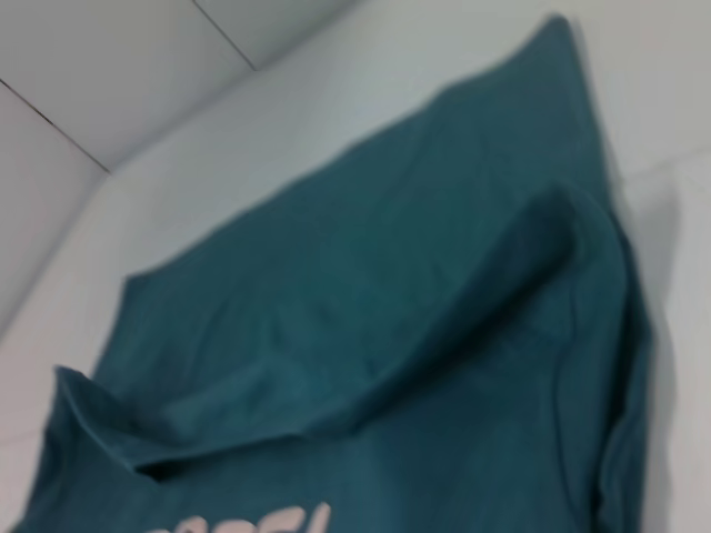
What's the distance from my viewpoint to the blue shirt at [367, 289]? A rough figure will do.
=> About 460 millimetres from the camera.
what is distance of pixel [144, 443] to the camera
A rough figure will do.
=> I'd estimate 511 millimetres.
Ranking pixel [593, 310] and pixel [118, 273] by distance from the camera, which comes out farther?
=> Pixel [118, 273] is further away.
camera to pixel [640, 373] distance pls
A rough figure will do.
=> The depth is 285 millimetres.
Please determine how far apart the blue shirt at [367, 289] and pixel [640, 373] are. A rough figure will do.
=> Best guess: 211 millimetres.
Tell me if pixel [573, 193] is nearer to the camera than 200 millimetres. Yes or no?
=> No.
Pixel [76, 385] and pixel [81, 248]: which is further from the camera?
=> I think pixel [81, 248].
